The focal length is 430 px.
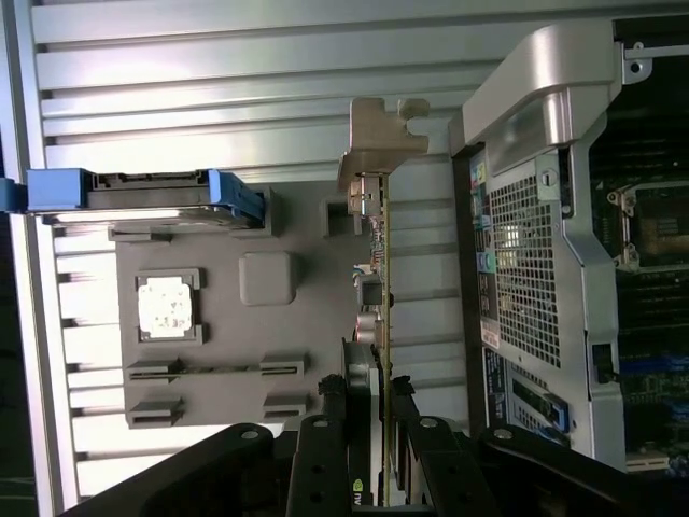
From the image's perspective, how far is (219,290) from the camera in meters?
0.366

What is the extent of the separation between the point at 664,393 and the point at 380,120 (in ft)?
1.260

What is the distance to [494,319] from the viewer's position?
328 millimetres

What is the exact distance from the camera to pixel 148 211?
218 millimetres

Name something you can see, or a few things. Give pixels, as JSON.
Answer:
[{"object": "card", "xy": [379, 270]}]

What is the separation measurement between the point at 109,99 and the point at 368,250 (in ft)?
0.864

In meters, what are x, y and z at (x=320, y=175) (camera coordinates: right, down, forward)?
(-0.020, -0.078, 0.371)

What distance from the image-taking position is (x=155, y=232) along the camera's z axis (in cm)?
33.3

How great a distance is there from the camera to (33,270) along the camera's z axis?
36.9 cm

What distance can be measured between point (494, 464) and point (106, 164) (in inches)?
15.33

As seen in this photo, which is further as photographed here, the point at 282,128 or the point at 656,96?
the point at 282,128

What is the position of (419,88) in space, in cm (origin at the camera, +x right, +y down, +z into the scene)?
(6.6, -15.3, 36.9)

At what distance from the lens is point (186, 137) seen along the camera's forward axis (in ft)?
1.213

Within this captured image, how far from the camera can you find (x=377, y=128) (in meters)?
0.133

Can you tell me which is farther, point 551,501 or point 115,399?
point 115,399

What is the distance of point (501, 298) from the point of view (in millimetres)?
313

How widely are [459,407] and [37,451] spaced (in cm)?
37.9
